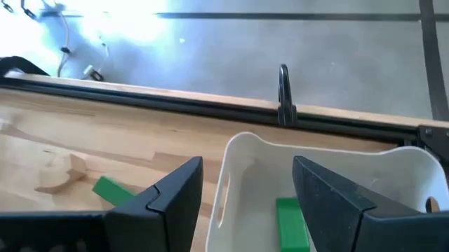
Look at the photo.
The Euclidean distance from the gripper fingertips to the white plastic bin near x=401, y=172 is 21.8 cm.
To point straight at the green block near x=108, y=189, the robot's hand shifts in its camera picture down.
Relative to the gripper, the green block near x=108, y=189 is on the left.
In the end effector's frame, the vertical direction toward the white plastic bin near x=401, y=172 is down.
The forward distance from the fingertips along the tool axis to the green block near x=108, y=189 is 17.7 cm.
